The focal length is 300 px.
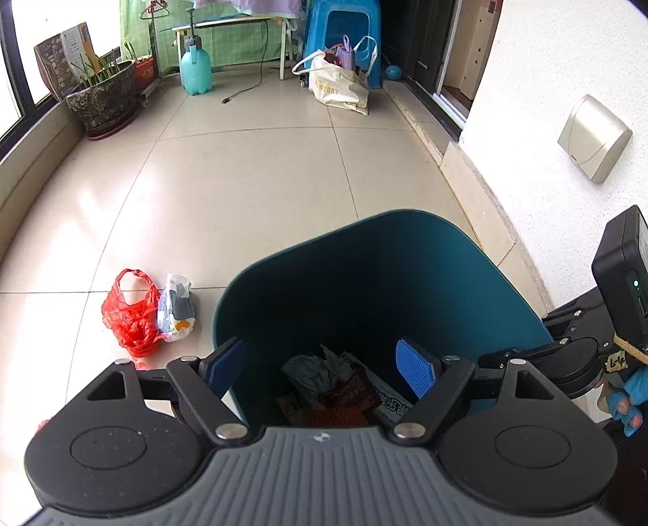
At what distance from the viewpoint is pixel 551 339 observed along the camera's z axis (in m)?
0.178

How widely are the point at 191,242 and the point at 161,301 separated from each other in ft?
0.511

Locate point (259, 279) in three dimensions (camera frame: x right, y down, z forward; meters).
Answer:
(-0.046, 0.008, 0.216)

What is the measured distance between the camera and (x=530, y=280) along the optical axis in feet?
1.511

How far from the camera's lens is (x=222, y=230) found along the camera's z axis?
1.979 feet

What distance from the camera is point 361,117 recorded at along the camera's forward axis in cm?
94.0

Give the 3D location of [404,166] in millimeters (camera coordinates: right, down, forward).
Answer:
(224, -283, 780)

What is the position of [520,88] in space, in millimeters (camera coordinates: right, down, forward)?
(389, -357, 421)

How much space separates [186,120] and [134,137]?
0.654ft

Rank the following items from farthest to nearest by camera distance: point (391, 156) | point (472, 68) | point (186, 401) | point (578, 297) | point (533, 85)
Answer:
point (472, 68) > point (391, 156) > point (533, 85) > point (578, 297) > point (186, 401)

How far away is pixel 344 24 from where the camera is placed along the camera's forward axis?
910mm

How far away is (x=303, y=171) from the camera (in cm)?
73.2

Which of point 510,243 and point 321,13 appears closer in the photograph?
point 510,243

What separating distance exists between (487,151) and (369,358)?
531mm

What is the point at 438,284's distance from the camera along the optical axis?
0.282m

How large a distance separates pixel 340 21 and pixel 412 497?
133.4cm

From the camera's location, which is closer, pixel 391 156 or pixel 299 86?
pixel 391 156

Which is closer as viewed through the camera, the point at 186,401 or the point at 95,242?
the point at 186,401

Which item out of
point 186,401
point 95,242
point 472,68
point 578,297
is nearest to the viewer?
point 186,401

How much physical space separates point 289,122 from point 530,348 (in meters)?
0.917

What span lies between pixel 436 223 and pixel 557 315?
0.137 metres

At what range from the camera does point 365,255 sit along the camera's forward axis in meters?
0.269

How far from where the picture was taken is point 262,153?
2.544 feet
